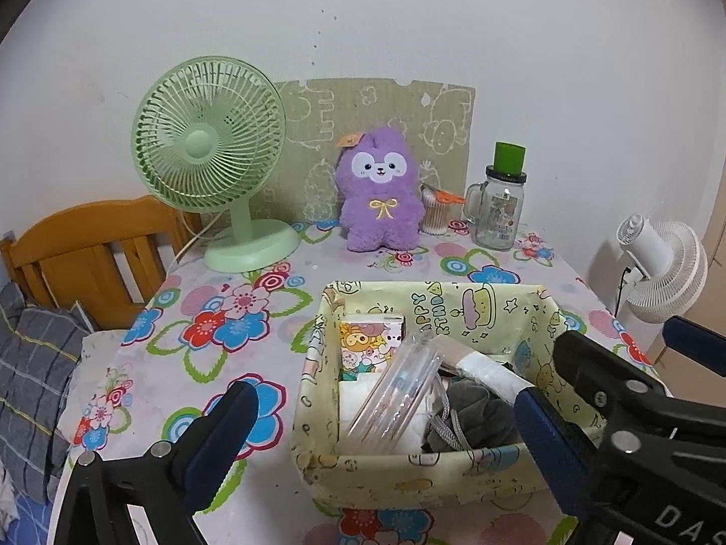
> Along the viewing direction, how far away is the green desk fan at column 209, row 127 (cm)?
I'd say 27.9 cm.
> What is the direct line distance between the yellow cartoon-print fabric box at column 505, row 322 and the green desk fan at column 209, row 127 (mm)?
About 385 mm.
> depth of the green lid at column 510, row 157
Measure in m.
0.432 m.
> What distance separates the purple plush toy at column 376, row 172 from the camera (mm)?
Around 468 mm.
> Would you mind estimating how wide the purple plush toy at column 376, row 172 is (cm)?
Probably around 12.1 cm.
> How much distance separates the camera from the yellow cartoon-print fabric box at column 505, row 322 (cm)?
26.9 cm, roughly.
